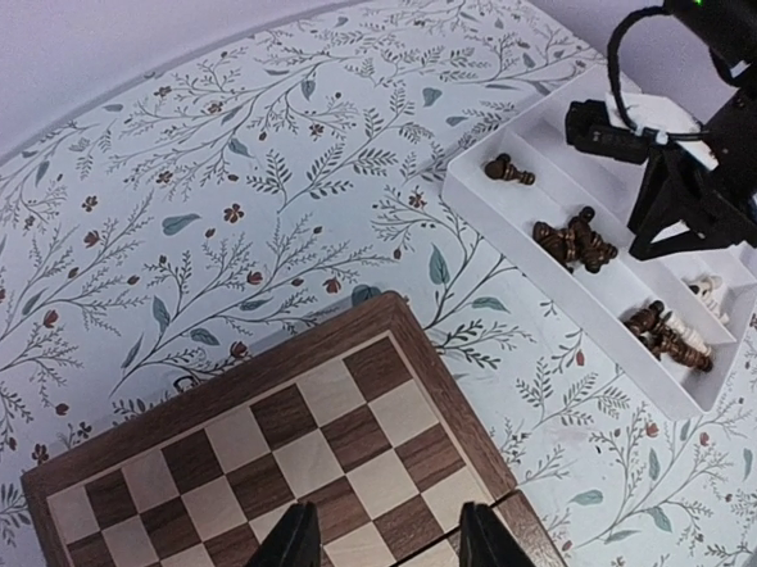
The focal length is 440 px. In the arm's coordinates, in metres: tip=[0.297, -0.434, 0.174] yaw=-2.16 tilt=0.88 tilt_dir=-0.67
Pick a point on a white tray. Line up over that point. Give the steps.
White tray: at (676, 388)
Spot straight below the gripper: (366, 505)
Offset right in the picture ≈ 0.210 m
Offset up in the picture ≈ 0.061 m
Picture right, in the arm's axes = (cos(yaw), sin(yaw)) = (cos(-2.16), sin(-2.16)) = (-0.556, -0.831)
Picture up, in the arm's axes = (-sin(yaw), cos(yaw)) = (0.831, -0.556)
Move = offset right * picture right + offset up * picture up = 0.210 * (-0.556, -0.831) + 0.061 * (0.831, -0.556) = (-0.066, -0.208) m
Goal = tip + move = (0.297, -0.434) + (-0.066, -0.208) = (0.231, -0.642) m
Distance to move = sqrt((-0.066)^2 + (-0.208)^2) = 0.218 m
Lined up before the move (within 0.02 m)? 0.218 >= 0.02, so no
